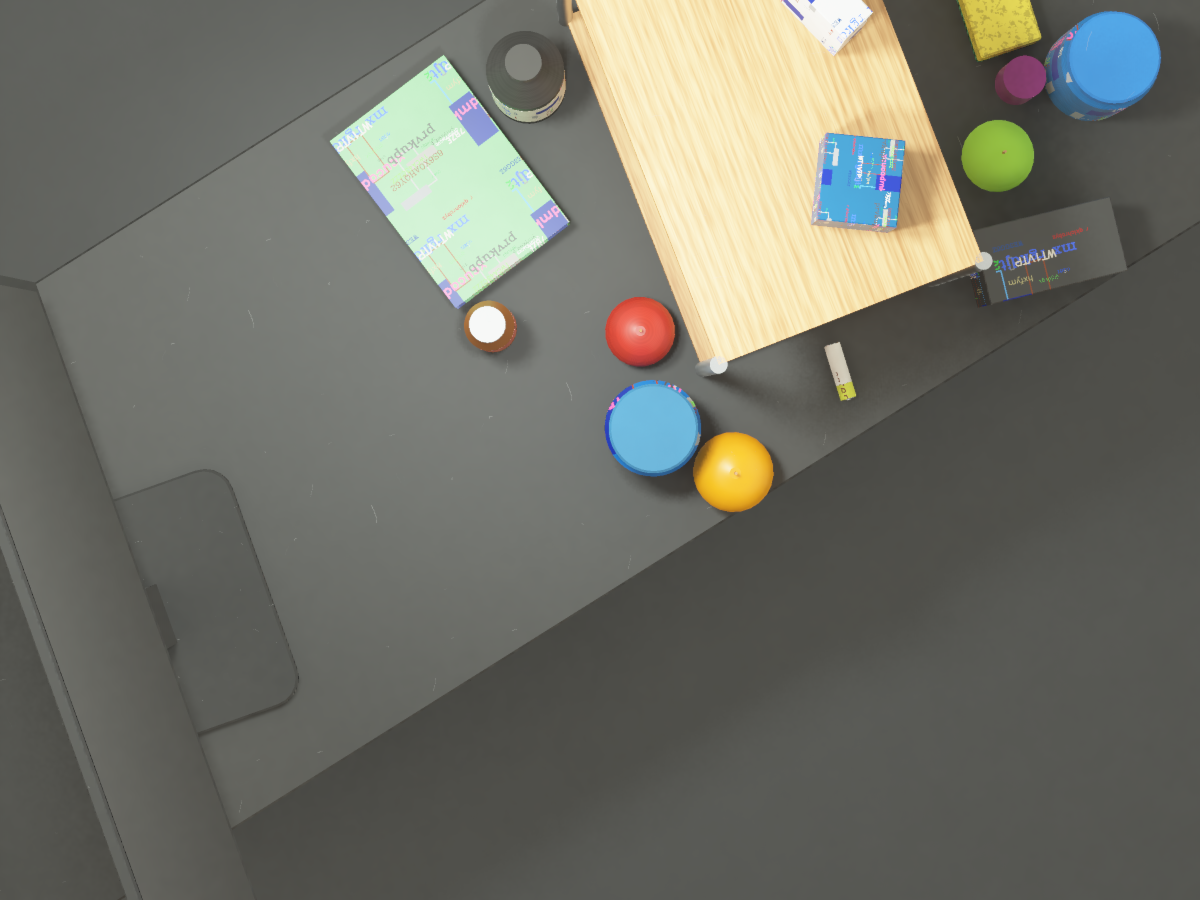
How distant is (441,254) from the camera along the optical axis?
206.3 centimetres

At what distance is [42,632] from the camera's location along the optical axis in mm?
1626

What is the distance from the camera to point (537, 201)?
2.06 m

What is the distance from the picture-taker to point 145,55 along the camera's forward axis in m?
2.76

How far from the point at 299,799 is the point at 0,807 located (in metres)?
0.70

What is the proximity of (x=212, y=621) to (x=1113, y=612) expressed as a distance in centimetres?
116.5

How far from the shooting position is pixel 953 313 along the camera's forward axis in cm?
209.9

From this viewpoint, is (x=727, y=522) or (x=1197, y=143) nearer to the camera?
(x=1197, y=143)

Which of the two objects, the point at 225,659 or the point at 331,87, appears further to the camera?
the point at 331,87

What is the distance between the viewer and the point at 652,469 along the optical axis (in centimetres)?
199.6

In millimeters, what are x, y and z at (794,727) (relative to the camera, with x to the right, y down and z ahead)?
(227, 324, 2782)

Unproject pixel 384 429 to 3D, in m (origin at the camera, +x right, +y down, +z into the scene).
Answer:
(-0.190, -0.018, 2.100)

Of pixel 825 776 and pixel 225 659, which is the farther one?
pixel 825 776

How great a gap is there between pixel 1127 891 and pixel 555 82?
1.32m

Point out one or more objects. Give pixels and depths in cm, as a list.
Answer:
- monitor (132,624): 190.0 cm
- book (450,182): 206.2 cm

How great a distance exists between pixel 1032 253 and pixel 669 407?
0.34m

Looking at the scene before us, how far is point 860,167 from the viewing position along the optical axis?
175.6 centimetres

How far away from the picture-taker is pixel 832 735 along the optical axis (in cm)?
278.2
